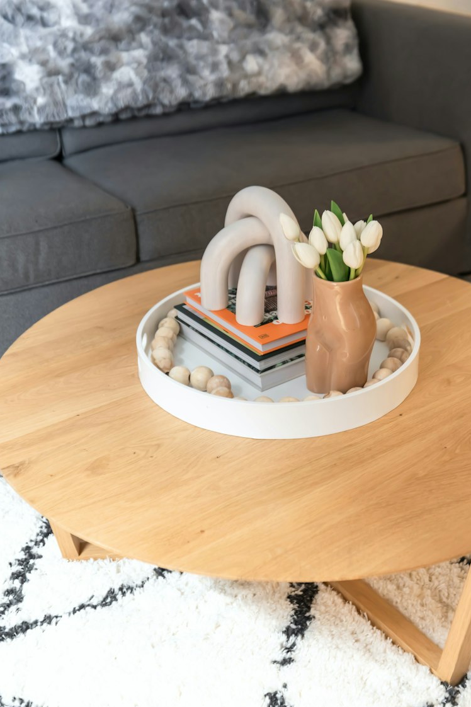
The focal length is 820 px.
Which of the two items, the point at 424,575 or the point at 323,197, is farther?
the point at 323,197

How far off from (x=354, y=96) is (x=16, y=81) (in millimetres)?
1123

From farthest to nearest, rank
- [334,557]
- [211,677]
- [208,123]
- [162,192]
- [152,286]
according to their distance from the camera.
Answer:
[208,123] → [162,192] → [152,286] → [211,677] → [334,557]

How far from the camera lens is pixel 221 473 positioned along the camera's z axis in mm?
1079

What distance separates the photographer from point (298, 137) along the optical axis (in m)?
2.36

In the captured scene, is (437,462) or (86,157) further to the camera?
(86,157)

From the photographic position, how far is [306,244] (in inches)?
45.2

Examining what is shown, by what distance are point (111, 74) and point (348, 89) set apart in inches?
33.1

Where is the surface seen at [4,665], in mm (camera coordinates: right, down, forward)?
(-357, 480, 1302)

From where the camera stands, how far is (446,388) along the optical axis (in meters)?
1.25

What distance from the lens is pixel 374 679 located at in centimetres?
123

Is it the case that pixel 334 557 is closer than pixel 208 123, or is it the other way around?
pixel 334 557

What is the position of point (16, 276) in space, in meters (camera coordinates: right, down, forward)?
(-0.49, -0.17, 1.85)

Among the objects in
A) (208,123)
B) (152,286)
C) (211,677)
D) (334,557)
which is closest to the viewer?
(334,557)

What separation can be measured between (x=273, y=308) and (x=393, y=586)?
0.51 metres

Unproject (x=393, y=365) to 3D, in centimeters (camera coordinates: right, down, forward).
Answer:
(25, 2, 128)

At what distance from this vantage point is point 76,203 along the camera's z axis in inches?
75.0

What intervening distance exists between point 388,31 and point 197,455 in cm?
187

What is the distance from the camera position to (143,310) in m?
1.50

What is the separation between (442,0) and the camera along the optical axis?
3.16 metres

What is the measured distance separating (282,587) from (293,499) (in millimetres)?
440

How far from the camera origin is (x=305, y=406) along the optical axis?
44.4 inches

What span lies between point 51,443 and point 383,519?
1.55 feet
